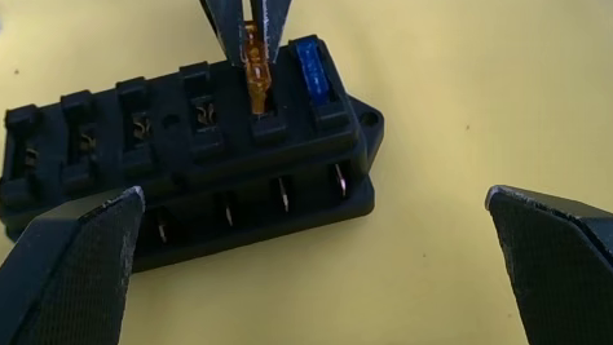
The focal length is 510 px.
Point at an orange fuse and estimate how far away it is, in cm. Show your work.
Location: (256, 71)
Edges: (253, 19), (261, 114)
Apparent size = √((261 - 253)² + (114 - 19)²) = 95 px
True size ≈ 2.3 cm
Depth = focal length · true size / apparent size = 510 · 2.3 / 95 = 12.3 cm
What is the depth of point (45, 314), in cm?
6.3
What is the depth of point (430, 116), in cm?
15.0
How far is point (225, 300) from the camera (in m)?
0.129
